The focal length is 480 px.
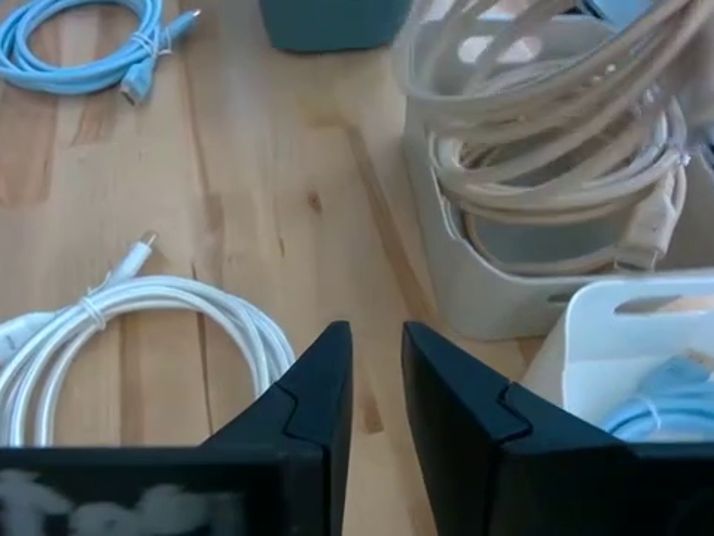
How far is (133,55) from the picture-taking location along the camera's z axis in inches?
14.86

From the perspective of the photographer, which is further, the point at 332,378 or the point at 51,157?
the point at 51,157

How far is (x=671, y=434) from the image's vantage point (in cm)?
24.3

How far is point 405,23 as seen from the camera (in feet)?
1.361

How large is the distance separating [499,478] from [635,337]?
9.05 inches

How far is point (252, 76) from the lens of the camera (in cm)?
39.4

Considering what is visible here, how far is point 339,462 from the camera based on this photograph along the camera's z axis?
69mm

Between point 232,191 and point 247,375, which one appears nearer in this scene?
point 247,375

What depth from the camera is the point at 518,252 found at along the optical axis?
30.9 centimetres

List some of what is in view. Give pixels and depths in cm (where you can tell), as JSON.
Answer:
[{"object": "blue cable", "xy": [673, 402]}, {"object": "white bin", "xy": [582, 261], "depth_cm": 23.6}]

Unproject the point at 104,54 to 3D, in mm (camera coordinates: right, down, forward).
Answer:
(-211, -179, 395)

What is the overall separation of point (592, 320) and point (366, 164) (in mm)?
186

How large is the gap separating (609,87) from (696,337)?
141mm

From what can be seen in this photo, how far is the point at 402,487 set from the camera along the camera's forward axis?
240mm

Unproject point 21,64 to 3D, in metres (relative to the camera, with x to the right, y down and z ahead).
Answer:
(-0.268, -0.162, 0.373)

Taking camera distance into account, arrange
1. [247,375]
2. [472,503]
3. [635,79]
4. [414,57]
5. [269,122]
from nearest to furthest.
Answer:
1. [472,503]
2. [635,79]
3. [247,375]
4. [414,57]
5. [269,122]

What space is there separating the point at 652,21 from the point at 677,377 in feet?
0.579

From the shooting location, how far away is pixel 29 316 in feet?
0.829
